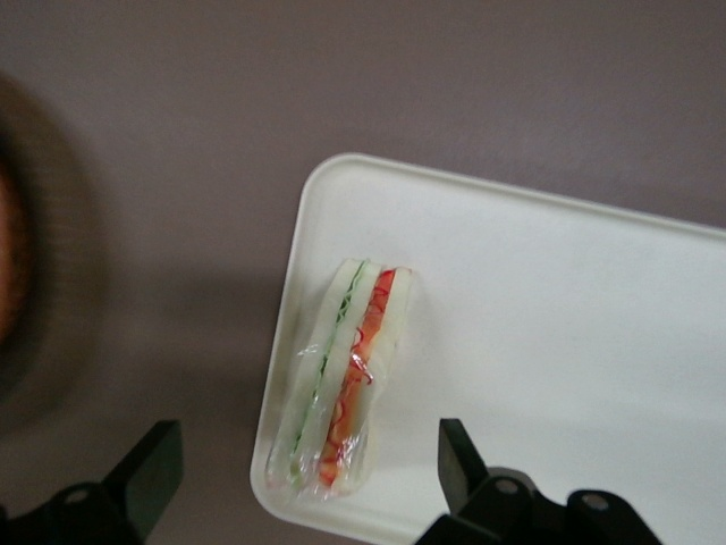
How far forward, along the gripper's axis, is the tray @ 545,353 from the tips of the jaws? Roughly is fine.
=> 14 cm
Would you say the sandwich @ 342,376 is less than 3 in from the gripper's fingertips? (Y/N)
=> N
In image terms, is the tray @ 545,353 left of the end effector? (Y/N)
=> N
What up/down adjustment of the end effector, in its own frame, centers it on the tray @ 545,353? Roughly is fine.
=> down 2 cm
